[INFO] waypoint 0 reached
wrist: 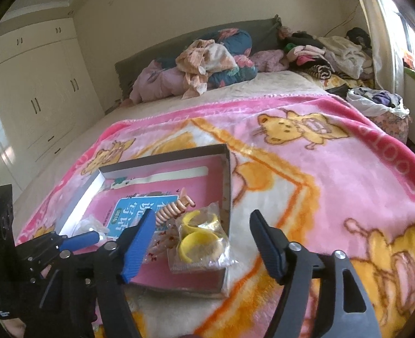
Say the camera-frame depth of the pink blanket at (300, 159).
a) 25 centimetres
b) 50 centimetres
a
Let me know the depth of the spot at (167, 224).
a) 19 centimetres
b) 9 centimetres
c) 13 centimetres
a
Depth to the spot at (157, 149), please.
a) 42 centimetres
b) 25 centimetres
a
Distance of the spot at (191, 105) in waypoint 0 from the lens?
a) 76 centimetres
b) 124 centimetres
a
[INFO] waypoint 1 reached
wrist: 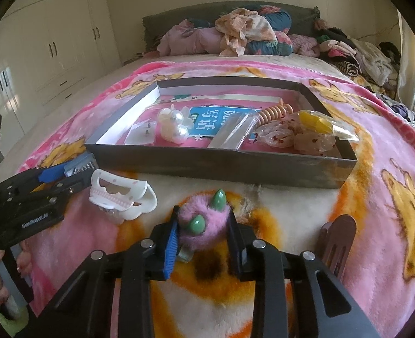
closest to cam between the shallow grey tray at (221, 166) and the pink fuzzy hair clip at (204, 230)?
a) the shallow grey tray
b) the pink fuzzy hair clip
b
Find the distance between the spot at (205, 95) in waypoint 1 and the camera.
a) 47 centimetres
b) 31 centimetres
b
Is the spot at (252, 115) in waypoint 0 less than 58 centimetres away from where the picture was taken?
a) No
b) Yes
b
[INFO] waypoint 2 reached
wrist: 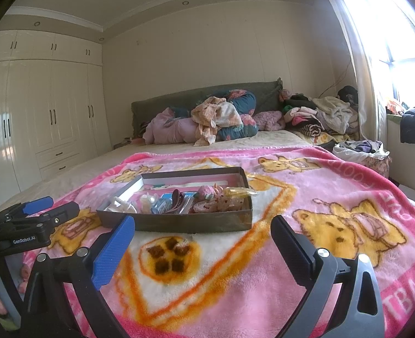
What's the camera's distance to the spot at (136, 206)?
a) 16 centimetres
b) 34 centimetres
b
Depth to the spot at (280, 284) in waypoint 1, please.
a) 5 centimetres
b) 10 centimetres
a
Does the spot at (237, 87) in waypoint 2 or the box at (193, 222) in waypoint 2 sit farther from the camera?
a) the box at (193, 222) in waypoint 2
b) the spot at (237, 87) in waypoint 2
b
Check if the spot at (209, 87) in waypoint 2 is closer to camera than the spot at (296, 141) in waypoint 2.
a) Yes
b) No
b
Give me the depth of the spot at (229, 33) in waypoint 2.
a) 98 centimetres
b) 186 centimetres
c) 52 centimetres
b
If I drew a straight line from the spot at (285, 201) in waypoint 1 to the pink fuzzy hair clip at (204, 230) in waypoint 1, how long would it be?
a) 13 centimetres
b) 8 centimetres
b
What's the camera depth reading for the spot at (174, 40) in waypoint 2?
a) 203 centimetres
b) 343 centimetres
a
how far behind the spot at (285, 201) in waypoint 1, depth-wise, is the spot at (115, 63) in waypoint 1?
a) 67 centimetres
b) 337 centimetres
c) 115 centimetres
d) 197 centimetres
d
